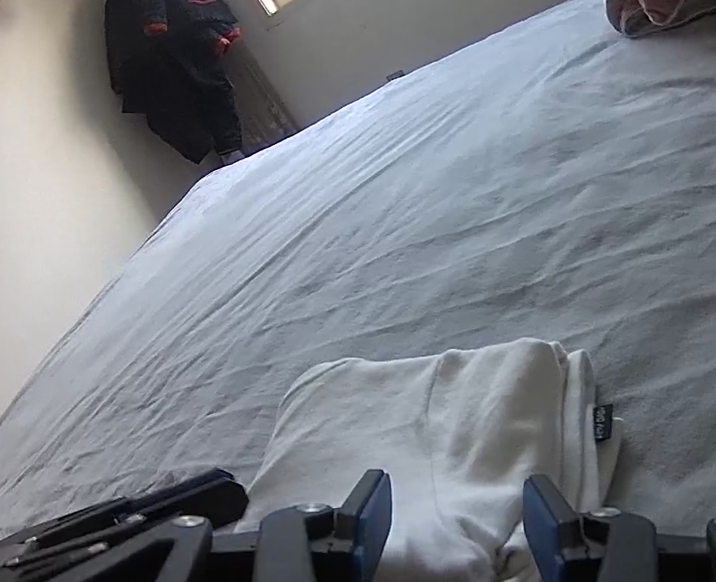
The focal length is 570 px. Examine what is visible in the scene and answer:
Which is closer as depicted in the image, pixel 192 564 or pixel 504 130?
pixel 192 564

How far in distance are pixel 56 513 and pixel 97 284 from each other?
6.195 feet

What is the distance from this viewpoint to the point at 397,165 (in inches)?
30.86

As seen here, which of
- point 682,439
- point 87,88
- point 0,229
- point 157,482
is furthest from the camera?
point 87,88

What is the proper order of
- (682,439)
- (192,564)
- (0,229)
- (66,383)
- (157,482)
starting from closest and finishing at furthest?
(192,564) < (682,439) < (157,482) < (66,383) < (0,229)

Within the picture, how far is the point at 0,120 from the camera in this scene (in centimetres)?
200.8

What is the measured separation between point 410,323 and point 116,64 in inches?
104.79

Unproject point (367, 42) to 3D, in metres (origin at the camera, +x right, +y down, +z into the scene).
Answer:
(0.010, -1.175, 2.513)

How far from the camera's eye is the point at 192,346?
0.678 metres

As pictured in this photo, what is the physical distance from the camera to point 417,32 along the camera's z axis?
239.8 cm

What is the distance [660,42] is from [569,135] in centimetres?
27.5

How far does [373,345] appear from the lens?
1.392ft

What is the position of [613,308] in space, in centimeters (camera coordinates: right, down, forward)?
(14.3, 0.8, 29.6)

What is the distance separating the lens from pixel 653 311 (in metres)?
0.273

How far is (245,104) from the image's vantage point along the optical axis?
9.040ft

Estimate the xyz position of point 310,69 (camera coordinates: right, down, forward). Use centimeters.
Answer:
(-26.3, -110.3, 268.7)

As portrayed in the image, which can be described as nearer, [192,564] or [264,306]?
[192,564]

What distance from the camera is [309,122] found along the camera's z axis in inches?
111.70

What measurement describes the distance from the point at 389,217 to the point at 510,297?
0.933 feet

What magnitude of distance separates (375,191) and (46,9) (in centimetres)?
257.1

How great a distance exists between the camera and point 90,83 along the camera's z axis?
245.8cm

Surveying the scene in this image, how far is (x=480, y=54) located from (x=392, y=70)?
4.815 feet

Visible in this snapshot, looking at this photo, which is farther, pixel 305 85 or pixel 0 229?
pixel 305 85
